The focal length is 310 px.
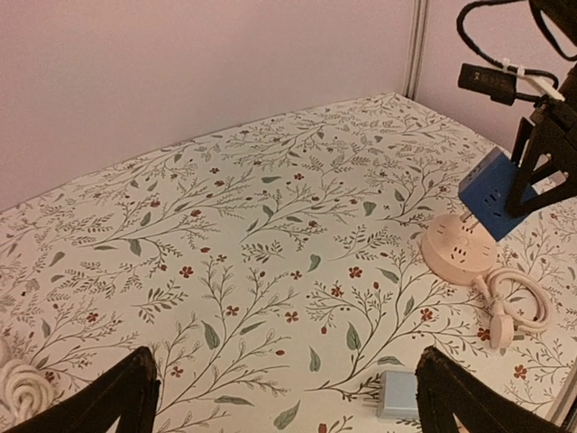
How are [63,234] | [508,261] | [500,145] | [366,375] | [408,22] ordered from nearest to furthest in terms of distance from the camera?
[366,375]
[508,261]
[63,234]
[500,145]
[408,22]

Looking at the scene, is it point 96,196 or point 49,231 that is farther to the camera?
point 96,196

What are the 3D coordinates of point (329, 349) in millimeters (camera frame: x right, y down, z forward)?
(42, 133, 275)

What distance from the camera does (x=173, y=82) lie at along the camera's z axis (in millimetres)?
512

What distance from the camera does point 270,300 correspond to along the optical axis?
32.0cm

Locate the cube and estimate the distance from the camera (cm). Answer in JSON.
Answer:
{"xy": [495, 193], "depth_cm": 22.4}

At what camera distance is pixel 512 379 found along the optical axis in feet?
0.743

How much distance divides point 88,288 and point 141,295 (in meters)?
0.078

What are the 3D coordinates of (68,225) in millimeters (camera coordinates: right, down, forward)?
(-346, 21, 406)

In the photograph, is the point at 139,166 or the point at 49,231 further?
the point at 139,166

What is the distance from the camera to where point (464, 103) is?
2.319 ft

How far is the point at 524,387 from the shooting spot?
0.217 m

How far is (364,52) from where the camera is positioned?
2.276 feet

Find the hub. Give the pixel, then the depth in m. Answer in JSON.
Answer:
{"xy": [460, 250], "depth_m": 0.328}

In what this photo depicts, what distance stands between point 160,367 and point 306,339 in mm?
147

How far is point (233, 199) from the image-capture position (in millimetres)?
449

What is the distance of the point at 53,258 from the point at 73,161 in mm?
218

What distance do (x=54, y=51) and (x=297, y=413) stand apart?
0.600 metres

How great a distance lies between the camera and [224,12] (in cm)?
48.0
